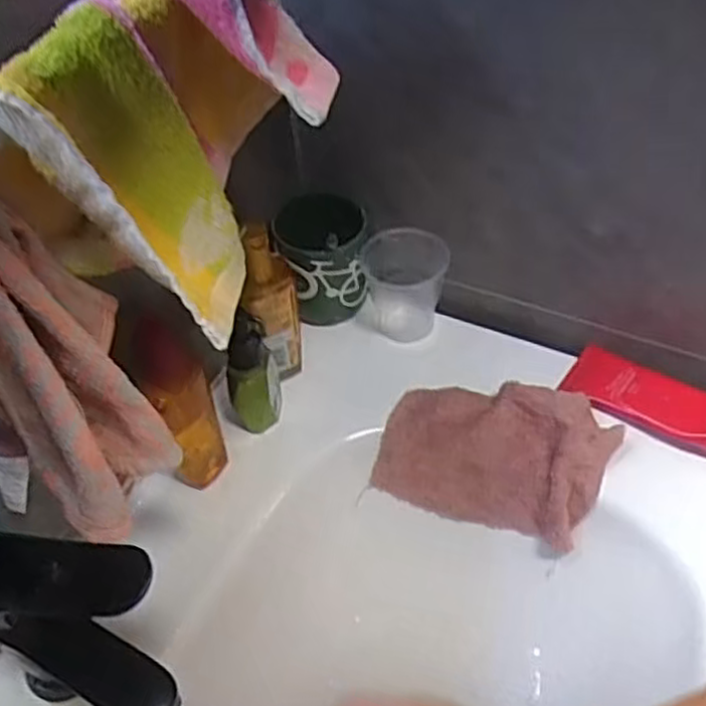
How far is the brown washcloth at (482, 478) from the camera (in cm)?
60.6
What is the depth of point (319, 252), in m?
0.63
